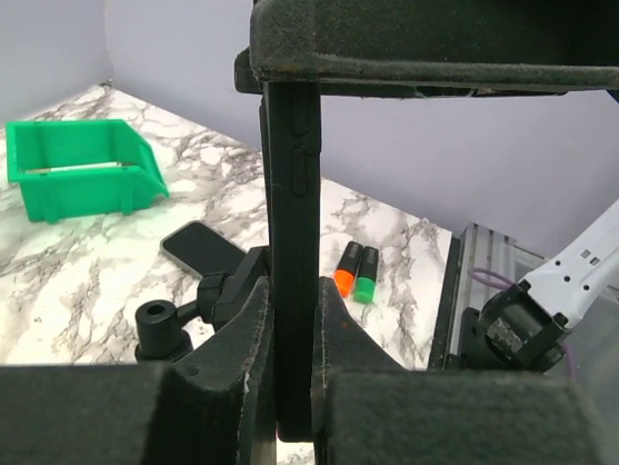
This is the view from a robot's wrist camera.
| the green bin at (116, 158) span across (mm) | 183 |
| farthest of the green bin at (116, 158) and the marble at (52, 292) | green bin |
